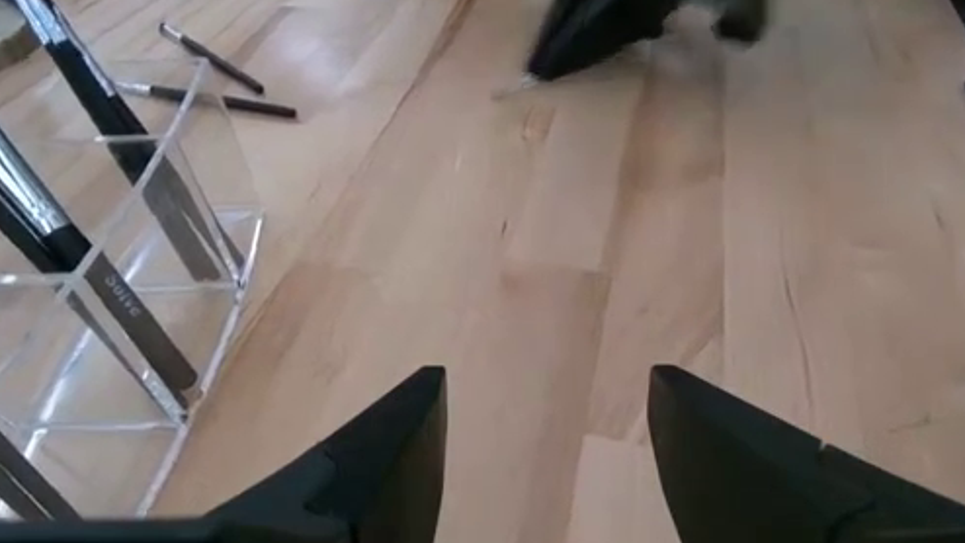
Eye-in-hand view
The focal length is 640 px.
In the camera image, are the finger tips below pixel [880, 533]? No.
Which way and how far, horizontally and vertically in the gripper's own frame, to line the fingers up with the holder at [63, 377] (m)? Aligning the claw with the holder at [63, 377] in the gripper's frame takes 0.180 m left and 0.061 m down.
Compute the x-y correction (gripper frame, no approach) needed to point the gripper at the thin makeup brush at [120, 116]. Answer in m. Move the gripper 0.151 m left and 0.036 m up.
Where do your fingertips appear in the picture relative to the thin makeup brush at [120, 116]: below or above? The fingertips appear below the thin makeup brush at [120, 116] in the picture.
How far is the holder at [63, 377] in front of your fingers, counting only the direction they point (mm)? The holder at [63, 377] is 122 mm ahead.
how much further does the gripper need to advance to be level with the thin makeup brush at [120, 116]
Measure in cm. 14.5 cm ahead.
